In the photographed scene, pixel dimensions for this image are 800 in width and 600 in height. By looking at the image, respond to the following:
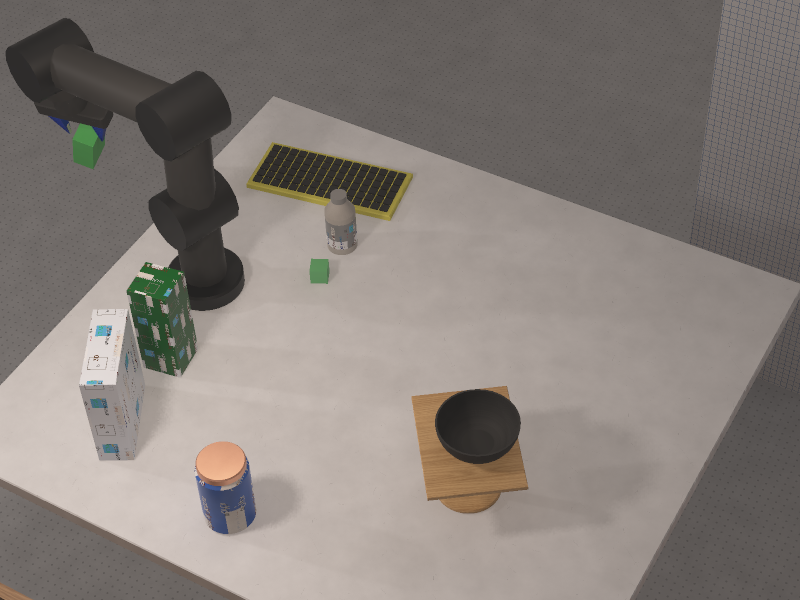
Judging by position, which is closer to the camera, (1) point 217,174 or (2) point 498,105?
(1) point 217,174

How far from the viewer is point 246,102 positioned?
15.112 feet

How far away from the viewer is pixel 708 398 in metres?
2.796

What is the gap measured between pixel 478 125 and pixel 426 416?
6.579 feet

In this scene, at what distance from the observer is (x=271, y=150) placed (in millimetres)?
3242

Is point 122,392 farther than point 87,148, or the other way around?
point 87,148

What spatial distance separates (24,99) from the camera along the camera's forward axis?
4646 millimetres

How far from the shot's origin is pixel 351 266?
9.969ft

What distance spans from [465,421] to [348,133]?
898 mm

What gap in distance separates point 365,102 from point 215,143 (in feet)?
1.454

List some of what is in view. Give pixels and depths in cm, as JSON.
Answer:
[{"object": "keyboard", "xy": [327, 175], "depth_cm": 318.7}, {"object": "block", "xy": [86, 146], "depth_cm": 305.6}]

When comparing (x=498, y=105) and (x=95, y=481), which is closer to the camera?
(x=95, y=481)

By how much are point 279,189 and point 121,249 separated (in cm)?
116.1

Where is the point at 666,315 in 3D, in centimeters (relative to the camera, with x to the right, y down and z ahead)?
(48.1, 2.8, 293.0)

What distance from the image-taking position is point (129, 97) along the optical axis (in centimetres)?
271.4

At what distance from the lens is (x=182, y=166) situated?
2.736 meters

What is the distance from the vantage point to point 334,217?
2.993 meters

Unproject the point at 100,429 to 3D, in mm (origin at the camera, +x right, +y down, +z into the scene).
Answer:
(-495, 214, 2681)
